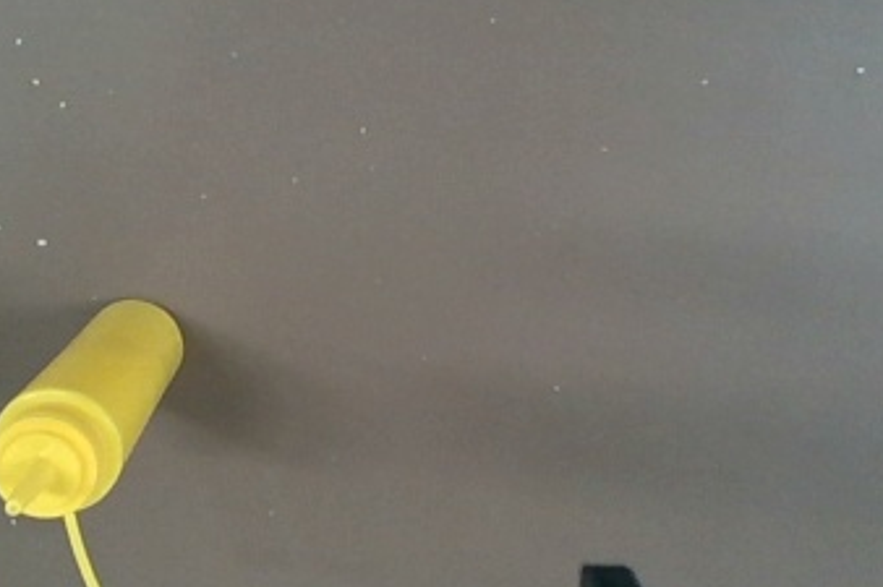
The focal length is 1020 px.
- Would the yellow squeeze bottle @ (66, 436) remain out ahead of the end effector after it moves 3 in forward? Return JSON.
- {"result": true}
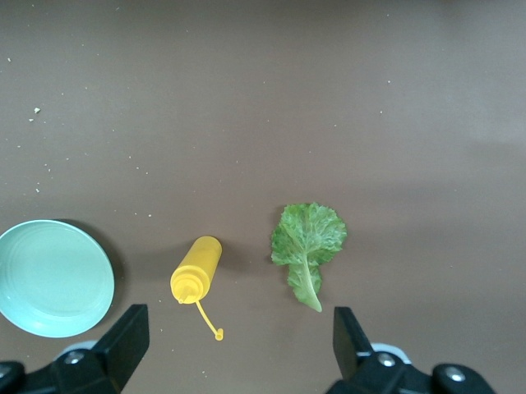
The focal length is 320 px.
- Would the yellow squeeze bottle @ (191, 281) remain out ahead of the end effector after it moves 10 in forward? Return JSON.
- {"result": false}
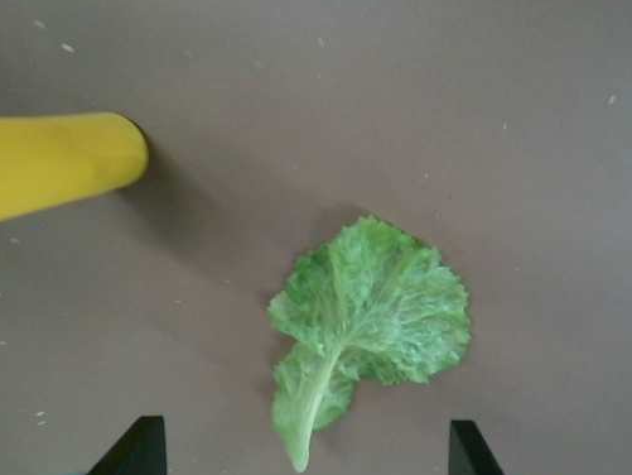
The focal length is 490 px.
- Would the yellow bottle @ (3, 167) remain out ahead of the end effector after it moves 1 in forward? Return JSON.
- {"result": true}
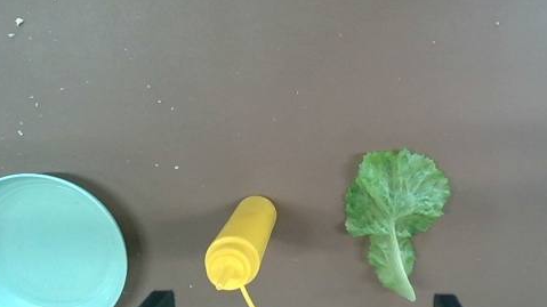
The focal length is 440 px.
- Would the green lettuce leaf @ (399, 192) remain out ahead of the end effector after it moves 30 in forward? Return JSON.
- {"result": false}
